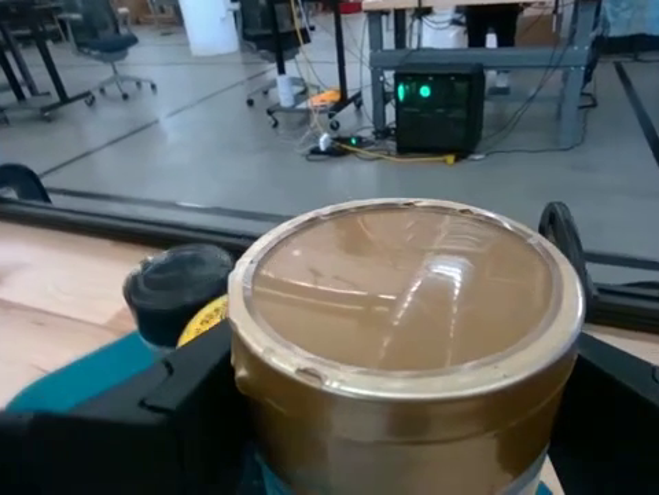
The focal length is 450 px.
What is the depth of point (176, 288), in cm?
17.3
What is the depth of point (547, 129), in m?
3.028
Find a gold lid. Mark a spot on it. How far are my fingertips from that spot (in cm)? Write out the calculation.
Where the fingertips would meet: at (395, 327), depth: about 10.9 cm
Gold lid: at (402, 297), depth: about 7.7 cm
Ahead = object depth - fingertip depth = 7.7 - 10.9 = -3.2 cm
Right of the fingertips: about -0.2 cm
Down from the fingertips: about -1.1 cm
Straight-line distance = sqrt(ahead^2 + right^2 + down^2) = sqrt((-3.2)^2 + (-0.2)^2 + (-1.1)^2) = 3.4 cm
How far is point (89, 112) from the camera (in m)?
4.365
